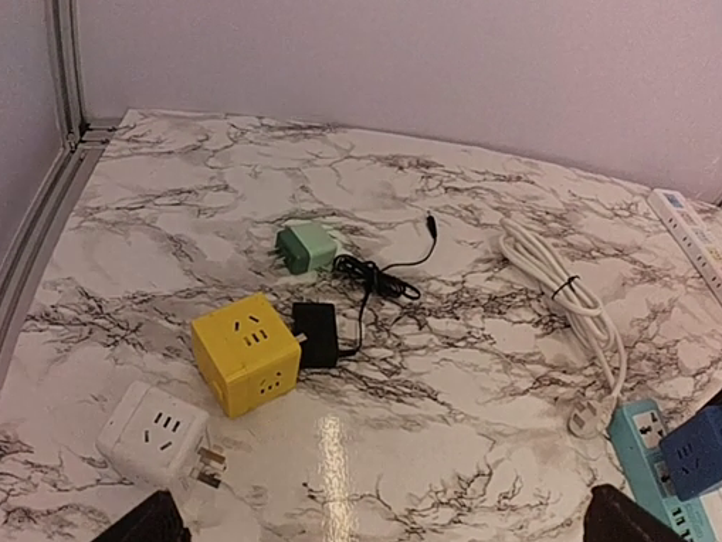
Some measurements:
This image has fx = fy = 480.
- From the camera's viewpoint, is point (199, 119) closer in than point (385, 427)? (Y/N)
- N.
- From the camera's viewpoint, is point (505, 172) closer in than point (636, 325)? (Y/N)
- N.
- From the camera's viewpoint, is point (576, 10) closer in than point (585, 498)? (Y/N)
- N.
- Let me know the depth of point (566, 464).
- 36.1 centimeters.
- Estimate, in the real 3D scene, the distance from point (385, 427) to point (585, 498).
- 18.3 centimeters.
